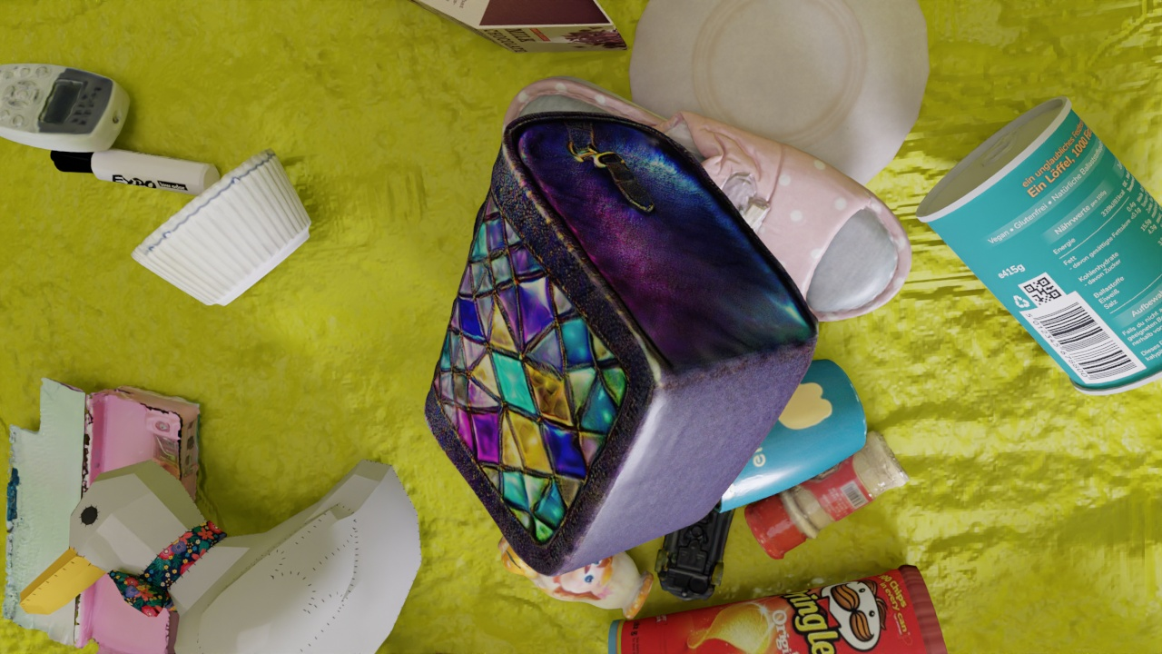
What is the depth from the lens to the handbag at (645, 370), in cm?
48.3
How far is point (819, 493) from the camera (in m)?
0.55
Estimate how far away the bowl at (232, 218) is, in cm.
56.8
